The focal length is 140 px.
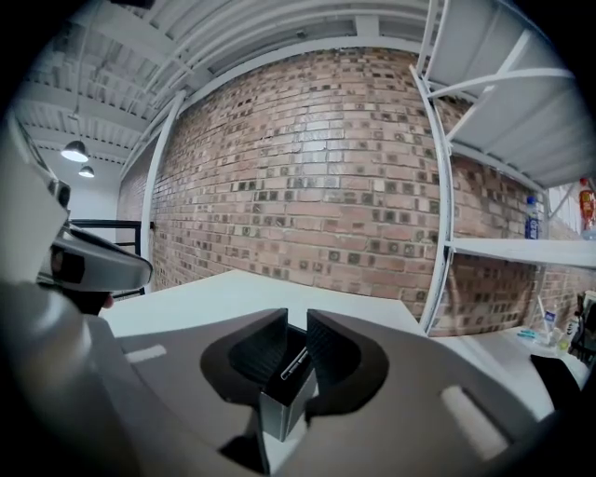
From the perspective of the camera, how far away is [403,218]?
1.595ft

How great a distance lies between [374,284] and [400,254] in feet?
0.523

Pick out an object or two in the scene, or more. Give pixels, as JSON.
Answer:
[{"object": "black marker", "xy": [294, 362]}]

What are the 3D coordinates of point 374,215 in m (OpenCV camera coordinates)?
(0.297, -0.095, 0.522)

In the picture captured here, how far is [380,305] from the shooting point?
456 millimetres

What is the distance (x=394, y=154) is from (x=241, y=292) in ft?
2.742

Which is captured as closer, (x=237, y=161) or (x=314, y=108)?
(x=314, y=108)

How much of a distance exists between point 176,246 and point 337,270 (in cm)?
124.9

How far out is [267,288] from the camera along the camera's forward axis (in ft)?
1.804

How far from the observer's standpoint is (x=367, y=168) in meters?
0.523

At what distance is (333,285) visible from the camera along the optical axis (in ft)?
1.887

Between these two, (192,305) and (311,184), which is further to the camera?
(311,184)

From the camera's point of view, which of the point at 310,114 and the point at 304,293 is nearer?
the point at 304,293

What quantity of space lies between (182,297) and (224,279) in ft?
0.709

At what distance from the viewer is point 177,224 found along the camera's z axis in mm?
948

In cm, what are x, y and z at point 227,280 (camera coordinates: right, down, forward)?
(-31.3, 17.9, 55.9)

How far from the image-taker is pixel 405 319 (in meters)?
0.351

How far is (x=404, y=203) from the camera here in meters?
0.483
